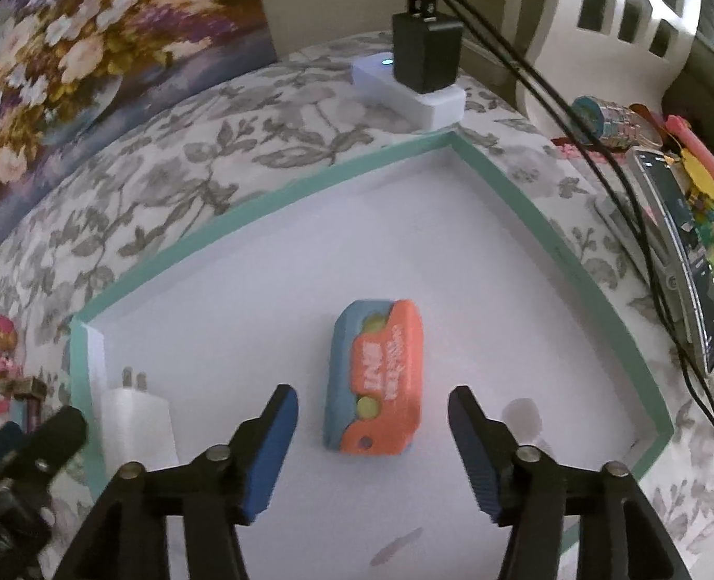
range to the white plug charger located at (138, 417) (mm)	120
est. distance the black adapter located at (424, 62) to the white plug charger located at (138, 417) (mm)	291
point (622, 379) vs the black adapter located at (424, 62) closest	point (622, 379)
